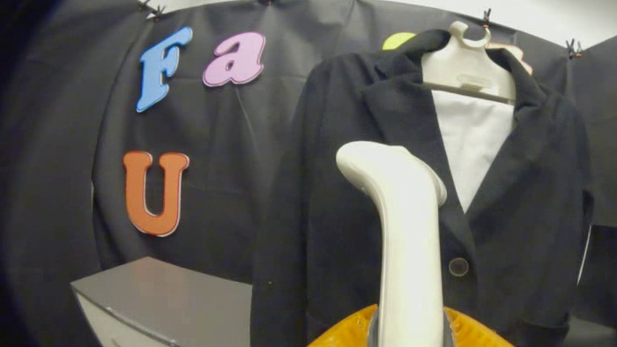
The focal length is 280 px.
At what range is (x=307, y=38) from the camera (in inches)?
32.44

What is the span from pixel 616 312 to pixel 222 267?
3.991 feet

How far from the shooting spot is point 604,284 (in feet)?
1.424

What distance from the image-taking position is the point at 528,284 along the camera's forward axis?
0.217m

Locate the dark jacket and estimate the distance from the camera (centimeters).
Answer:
(531, 225), 23.5 centimeters

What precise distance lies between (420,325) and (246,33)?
101.0cm

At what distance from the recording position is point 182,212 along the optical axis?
818mm

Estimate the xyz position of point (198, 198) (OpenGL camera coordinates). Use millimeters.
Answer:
(-343, -76, -814)

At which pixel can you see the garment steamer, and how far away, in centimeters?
(407,278), 10.5 centimeters

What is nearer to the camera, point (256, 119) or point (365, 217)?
point (365, 217)

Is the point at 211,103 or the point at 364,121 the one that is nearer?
the point at 364,121

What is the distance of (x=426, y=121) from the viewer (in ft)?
0.922

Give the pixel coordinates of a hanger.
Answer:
(469, 71)

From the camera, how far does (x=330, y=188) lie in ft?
0.929

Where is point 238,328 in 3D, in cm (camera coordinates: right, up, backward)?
(-14.1, -27.3, -38.7)

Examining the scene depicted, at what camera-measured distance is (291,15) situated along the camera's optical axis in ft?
2.746

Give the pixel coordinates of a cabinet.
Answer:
(178, 322)

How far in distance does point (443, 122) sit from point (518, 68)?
0.167 meters

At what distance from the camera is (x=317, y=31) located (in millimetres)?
821

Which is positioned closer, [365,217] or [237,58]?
[365,217]

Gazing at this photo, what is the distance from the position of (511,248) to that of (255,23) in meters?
1.018
